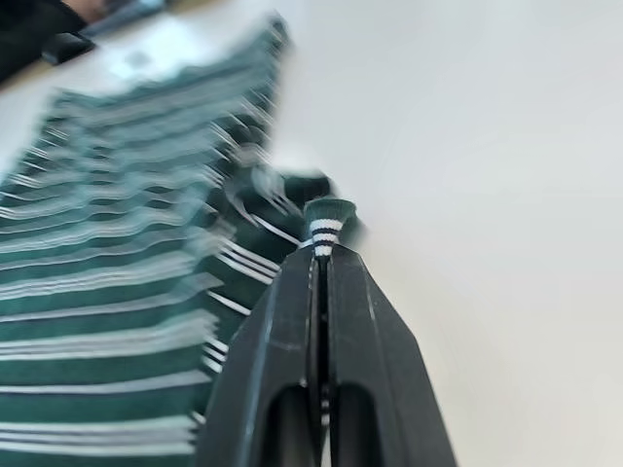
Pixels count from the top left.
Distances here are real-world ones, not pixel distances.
straight-line distance pixel (198, 423) to pixel (252, 291) - 6cm.
camera proximity pixel (15, 209) vs the striped cloth seen at (329, 219) - The striped cloth seen at (329, 219).
pixel (421, 378) range from camera - 5cm.
